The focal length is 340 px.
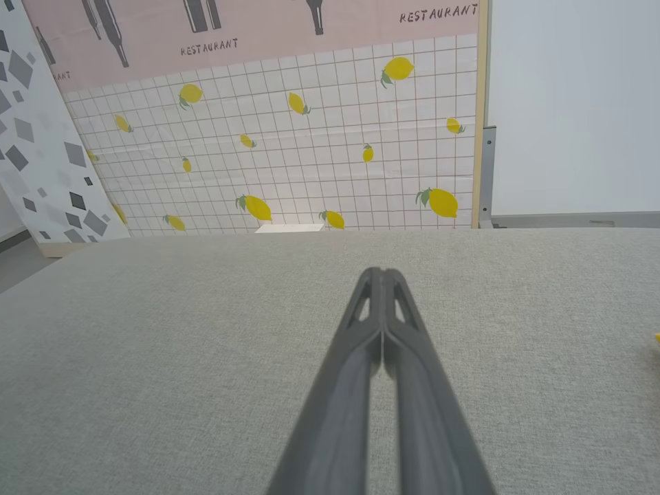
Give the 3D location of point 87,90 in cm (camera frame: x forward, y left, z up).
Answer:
(109.8, 73.7, 48.1)

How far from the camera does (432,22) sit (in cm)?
74.0

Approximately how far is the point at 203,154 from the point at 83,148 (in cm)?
45.7

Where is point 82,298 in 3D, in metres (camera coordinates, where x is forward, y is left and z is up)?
(0.466, 0.314, -0.065)

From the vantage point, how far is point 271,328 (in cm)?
33.4

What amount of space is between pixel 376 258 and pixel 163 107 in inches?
36.97

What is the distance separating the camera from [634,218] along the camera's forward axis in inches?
36.97

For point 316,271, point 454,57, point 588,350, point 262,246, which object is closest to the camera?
point 588,350

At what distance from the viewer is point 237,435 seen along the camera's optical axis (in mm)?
247

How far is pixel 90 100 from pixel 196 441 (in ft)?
4.029

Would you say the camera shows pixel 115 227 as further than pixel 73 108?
Yes

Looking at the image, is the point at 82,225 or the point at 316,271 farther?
the point at 82,225

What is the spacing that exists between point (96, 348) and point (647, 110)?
1259 mm

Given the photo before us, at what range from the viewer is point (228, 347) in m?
0.324

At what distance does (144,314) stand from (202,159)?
809 millimetres

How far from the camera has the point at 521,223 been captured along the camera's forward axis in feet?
3.481

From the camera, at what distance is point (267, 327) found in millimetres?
337

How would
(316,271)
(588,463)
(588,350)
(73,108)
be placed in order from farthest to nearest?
1. (73,108)
2. (316,271)
3. (588,350)
4. (588,463)

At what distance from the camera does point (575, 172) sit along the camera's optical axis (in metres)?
0.934

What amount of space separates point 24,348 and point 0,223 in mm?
1950

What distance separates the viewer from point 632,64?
0.761m

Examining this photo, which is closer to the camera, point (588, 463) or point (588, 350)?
point (588, 463)

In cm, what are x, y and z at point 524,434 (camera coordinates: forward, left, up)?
(19.8, -12.2, -11.8)
